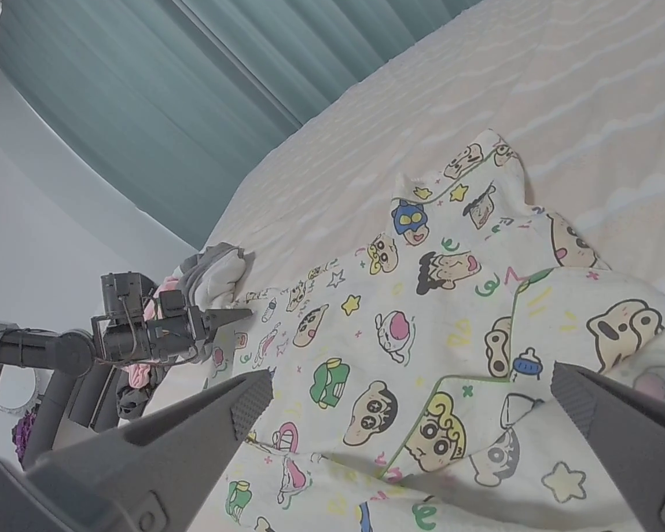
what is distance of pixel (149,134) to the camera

around 181.8 centimeters

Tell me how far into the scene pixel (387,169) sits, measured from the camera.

around 42.3 centimeters

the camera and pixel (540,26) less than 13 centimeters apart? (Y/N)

N

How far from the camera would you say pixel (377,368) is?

around 24.6 centimeters

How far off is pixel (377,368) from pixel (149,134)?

around 224.3 centimeters

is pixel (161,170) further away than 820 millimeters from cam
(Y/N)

Y

